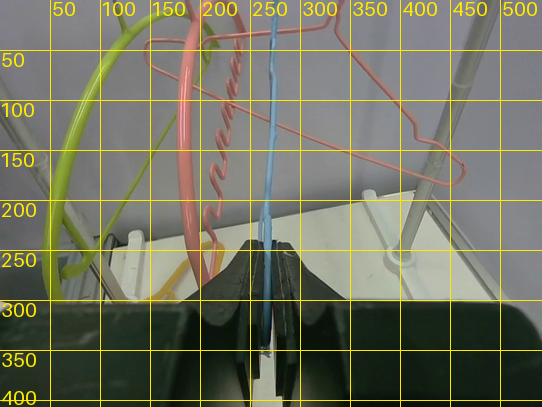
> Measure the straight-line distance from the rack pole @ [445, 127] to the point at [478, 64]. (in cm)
Approx. 8.7 cm
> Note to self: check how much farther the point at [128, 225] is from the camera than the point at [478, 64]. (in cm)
Approx. 37.9 cm
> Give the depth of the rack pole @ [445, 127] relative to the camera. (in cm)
Approx. 42.8 cm
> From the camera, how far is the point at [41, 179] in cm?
Approx. 36.4 cm
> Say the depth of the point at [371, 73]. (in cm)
Approx. 58.9 cm
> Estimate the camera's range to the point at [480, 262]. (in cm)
Approx. 65.5 cm
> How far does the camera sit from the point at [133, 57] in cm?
Approx. 50.4 cm
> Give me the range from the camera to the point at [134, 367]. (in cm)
Approx. 3.0 cm
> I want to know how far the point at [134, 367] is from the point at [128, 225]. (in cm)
Approx. 77.3 cm
